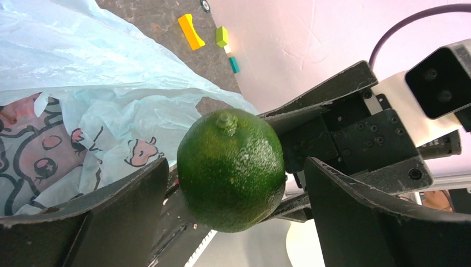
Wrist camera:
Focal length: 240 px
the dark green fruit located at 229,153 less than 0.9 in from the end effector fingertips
nope
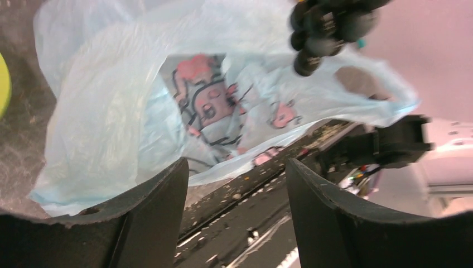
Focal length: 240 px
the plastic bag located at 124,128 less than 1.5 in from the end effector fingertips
nope
